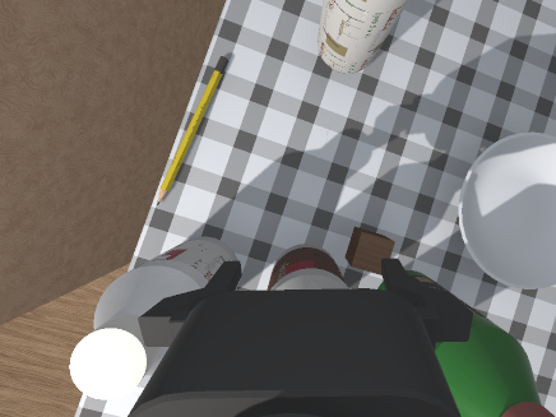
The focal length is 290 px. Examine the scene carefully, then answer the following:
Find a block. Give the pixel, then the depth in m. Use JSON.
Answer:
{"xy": [369, 250], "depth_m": 0.228}

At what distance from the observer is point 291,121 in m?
0.25

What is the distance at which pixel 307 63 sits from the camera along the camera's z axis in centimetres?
24.5

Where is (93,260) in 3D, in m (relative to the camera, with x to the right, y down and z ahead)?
(-0.460, 0.126, 0.882)

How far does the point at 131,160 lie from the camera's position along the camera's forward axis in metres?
0.85

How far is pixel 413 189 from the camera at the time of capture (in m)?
0.25

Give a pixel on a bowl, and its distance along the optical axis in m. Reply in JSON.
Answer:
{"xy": [529, 211], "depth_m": 0.237}

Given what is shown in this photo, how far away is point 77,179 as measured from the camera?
692mm

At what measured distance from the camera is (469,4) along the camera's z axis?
8.96 inches

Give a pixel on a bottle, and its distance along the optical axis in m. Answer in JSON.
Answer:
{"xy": [125, 300], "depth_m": 0.164}

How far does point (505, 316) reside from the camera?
0.25m

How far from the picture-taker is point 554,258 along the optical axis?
0.749 ft

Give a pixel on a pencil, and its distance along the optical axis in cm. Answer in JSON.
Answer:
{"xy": [193, 128], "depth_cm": 25.1}
